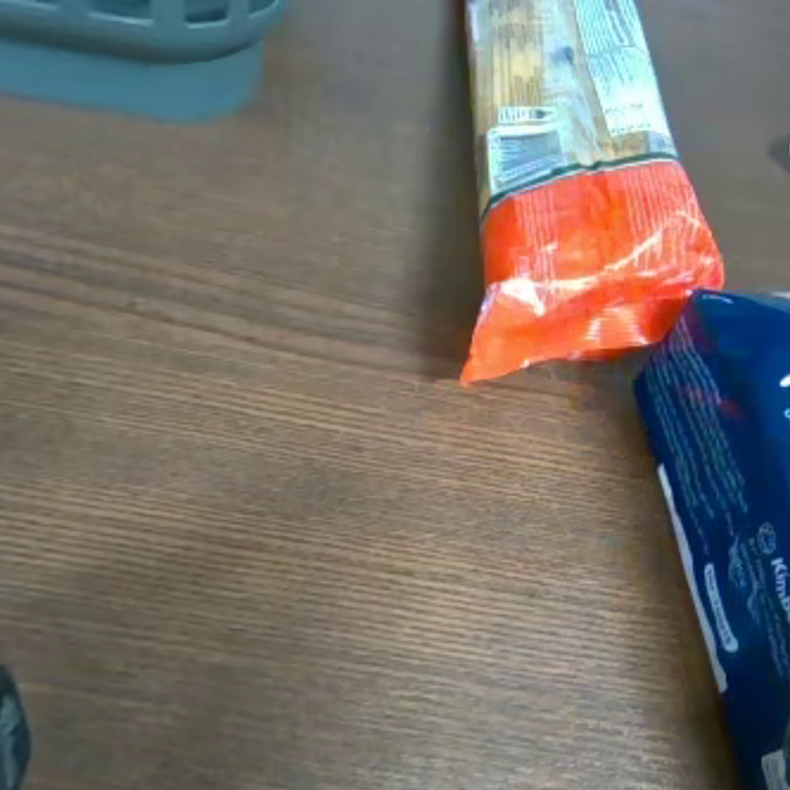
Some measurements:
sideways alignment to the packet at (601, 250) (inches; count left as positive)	-2
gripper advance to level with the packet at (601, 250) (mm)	165
